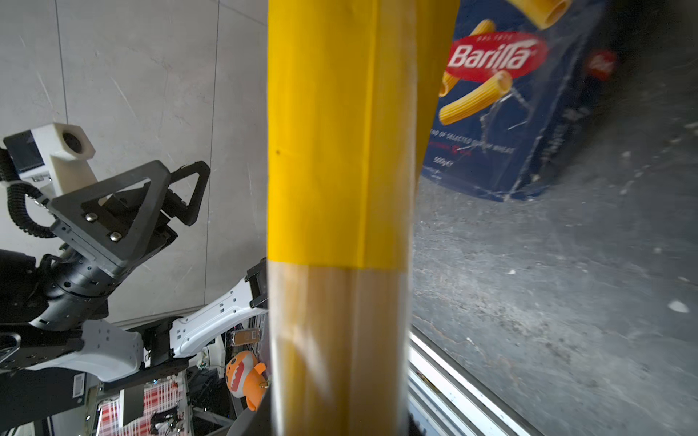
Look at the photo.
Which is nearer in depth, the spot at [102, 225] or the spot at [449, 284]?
The spot at [102, 225]
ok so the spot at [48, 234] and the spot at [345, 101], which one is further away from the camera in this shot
The spot at [48, 234]
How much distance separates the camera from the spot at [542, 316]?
Approx. 230 mm
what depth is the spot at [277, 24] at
Approx. 63 mm
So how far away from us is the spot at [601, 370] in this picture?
Approx. 200 mm
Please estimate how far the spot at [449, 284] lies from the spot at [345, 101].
Approx. 301 mm
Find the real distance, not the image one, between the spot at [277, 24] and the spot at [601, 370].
Approx. 316 mm
